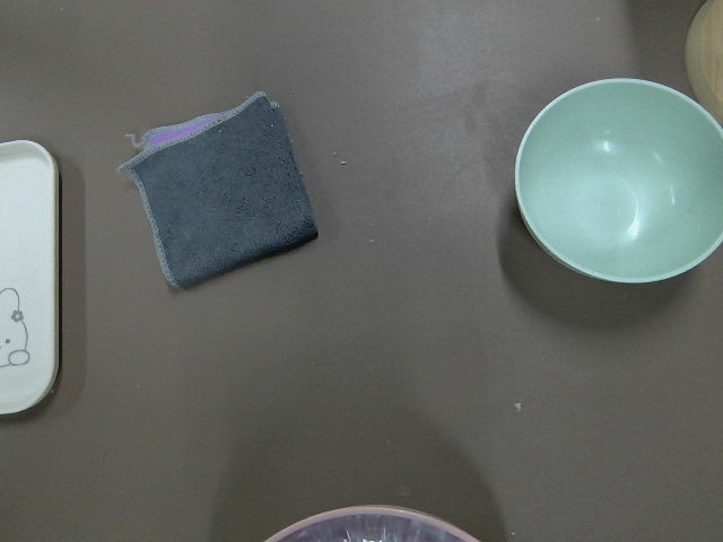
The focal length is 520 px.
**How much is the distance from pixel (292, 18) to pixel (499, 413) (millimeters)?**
354 mm.

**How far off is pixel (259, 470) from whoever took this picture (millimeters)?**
372 mm.

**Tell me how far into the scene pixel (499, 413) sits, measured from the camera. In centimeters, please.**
36.0 cm.

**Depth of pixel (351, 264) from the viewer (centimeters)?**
39.2 cm.

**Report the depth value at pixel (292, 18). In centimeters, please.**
43.7 cm.

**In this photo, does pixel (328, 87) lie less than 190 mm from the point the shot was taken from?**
No.

